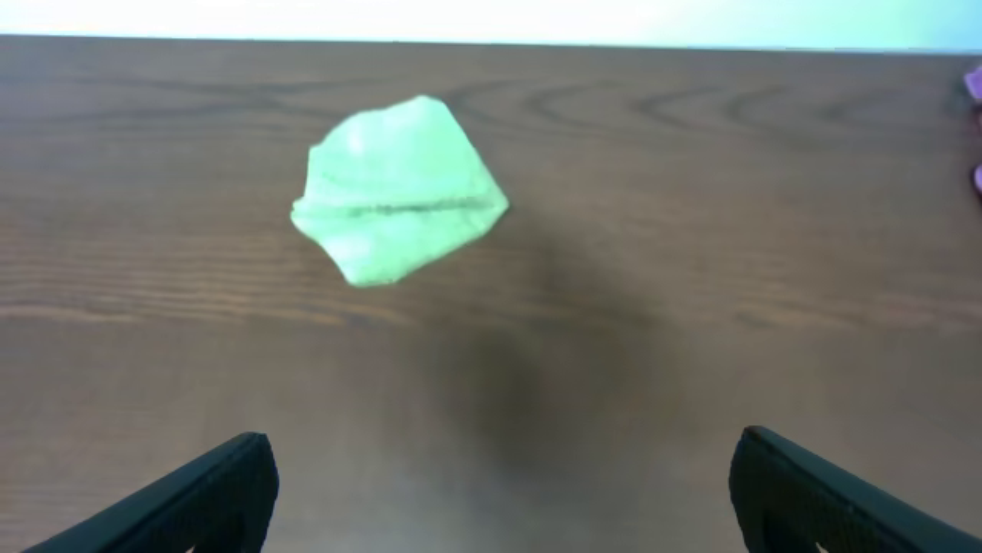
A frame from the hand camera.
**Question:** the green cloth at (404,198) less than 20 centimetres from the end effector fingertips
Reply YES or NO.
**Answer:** NO

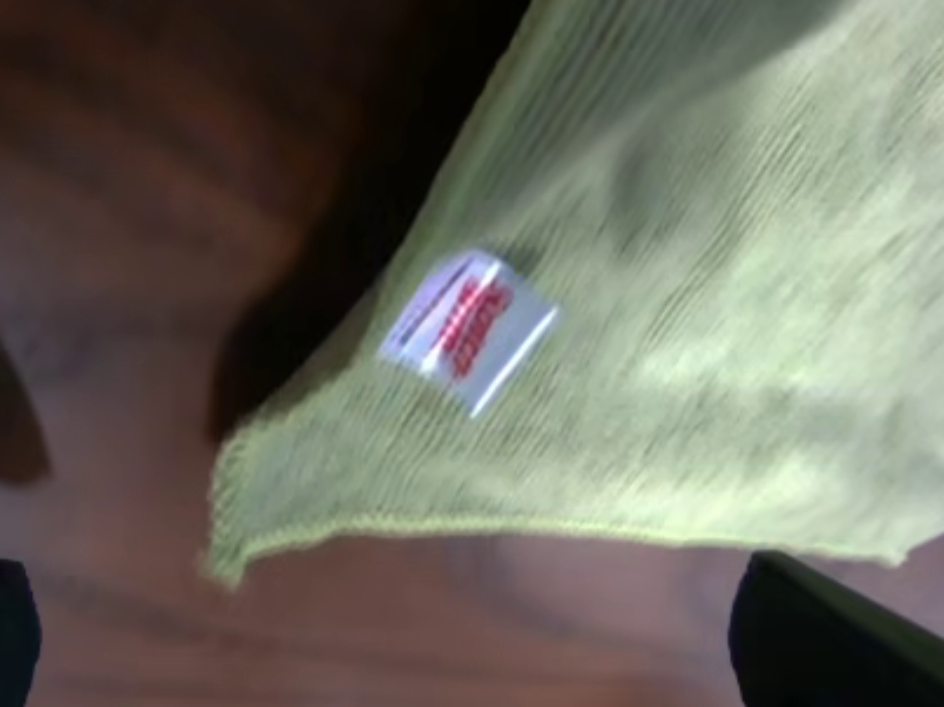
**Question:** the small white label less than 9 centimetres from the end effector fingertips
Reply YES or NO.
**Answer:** YES

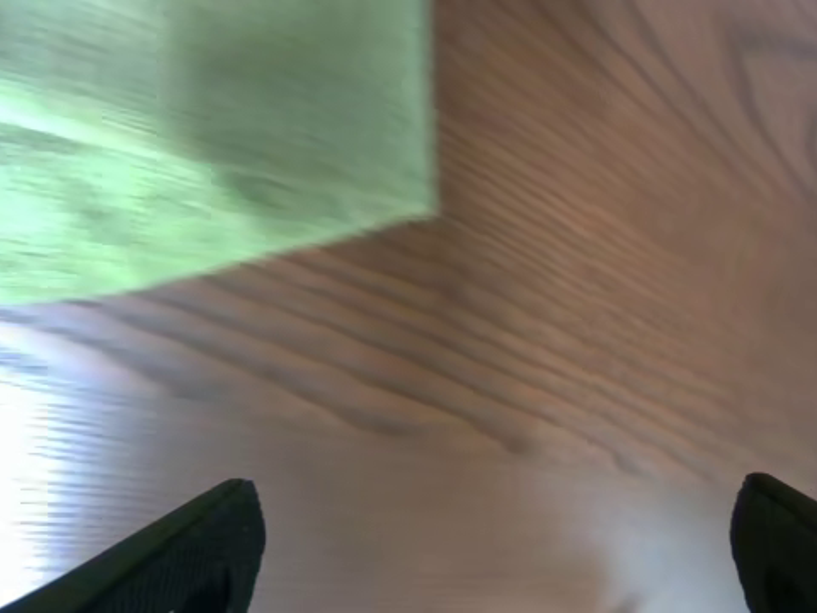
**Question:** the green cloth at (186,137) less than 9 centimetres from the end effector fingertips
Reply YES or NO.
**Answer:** NO

